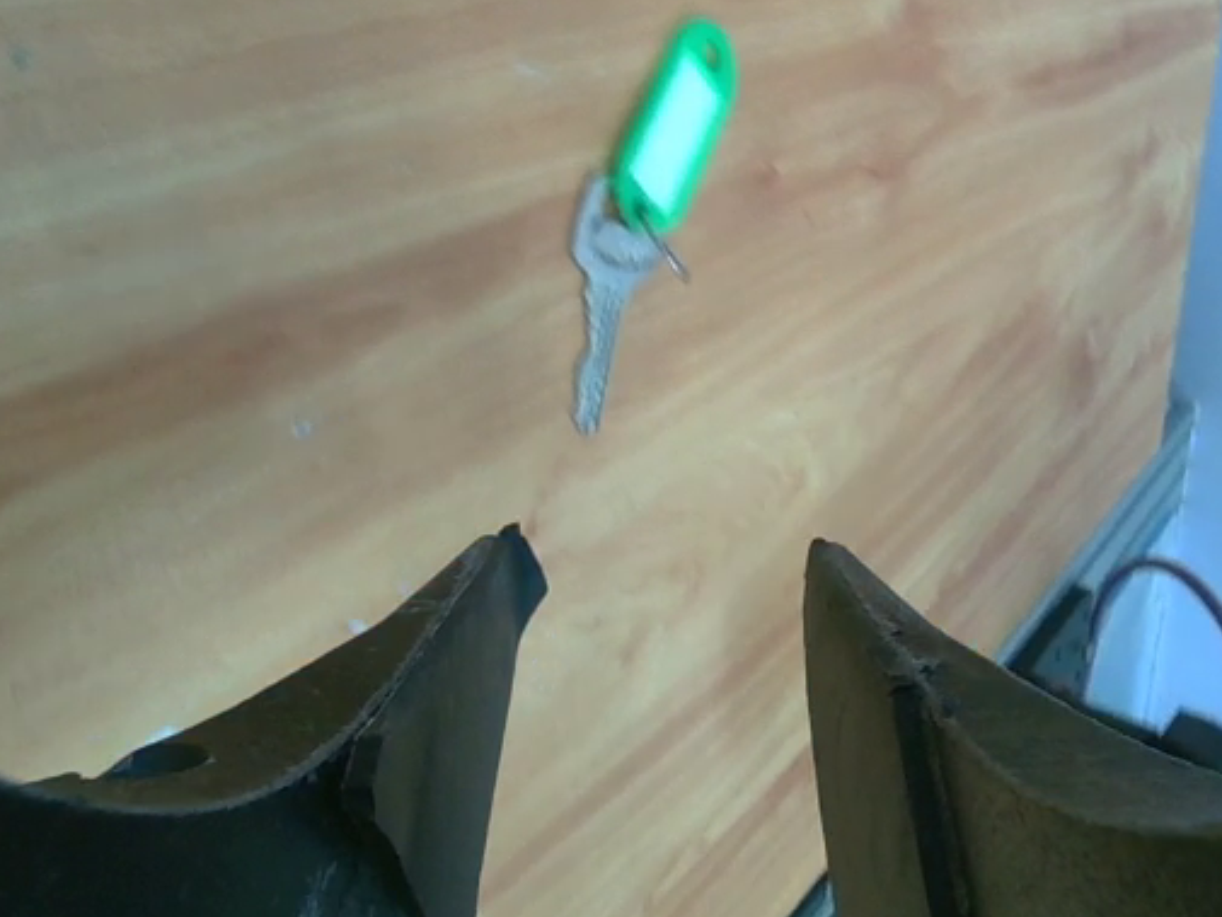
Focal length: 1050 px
> How long is it, the green-tagged key at x=673, y=134 in inches? No need to be exact.
2
